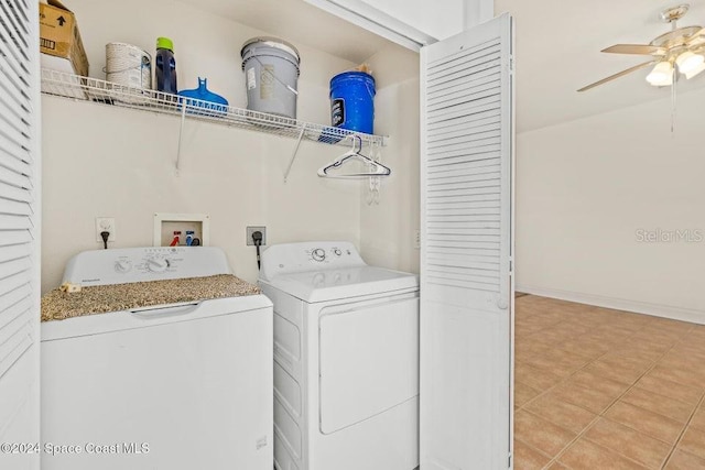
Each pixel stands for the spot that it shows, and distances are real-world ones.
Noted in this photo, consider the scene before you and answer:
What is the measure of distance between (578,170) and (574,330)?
2.28 m

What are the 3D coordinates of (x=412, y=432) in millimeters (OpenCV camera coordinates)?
(290, 951, 1571)

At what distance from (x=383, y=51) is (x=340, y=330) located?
174 centimetres

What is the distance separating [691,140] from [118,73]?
520 centimetres

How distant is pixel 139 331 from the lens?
1009mm

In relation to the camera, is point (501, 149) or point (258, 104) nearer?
point (501, 149)

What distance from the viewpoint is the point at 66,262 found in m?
1.43

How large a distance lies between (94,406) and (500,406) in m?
1.39

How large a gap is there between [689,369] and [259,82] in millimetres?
3702

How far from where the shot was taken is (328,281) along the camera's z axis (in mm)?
1510

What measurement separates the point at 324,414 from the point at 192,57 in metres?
1.87

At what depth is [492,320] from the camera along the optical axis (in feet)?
4.27

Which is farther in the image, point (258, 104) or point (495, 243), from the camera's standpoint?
point (258, 104)

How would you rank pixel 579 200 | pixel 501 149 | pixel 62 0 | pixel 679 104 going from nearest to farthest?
pixel 501 149
pixel 62 0
pixel 679 104
pixel 579 200

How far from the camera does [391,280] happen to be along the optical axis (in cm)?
152

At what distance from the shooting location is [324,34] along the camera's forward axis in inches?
77.8

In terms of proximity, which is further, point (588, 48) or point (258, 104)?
point (588, 48)

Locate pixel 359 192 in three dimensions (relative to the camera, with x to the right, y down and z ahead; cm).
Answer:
(5, -31, 232)

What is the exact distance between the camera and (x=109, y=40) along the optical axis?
154 centimetres

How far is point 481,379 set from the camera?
1338 mm

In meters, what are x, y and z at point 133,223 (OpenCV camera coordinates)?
(-1.06, -0.05, 1.57)

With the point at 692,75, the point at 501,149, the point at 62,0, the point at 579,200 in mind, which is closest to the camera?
the point at 501,149

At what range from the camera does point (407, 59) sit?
1.88 meters
